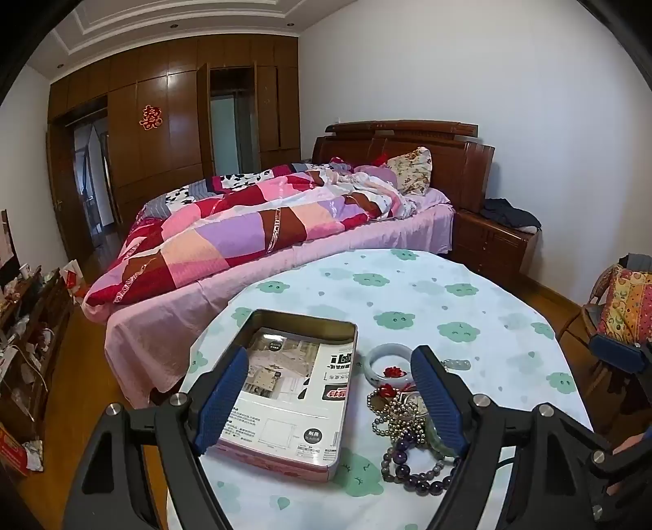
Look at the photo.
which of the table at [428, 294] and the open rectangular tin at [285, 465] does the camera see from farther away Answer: The table
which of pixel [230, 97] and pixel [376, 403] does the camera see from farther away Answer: Pixel [230, 97]
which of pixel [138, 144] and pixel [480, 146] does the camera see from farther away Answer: Pixel [138, 144]
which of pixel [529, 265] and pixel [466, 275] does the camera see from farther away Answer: Pixel [529, 265]
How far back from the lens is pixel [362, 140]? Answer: Approx. 2.15 m
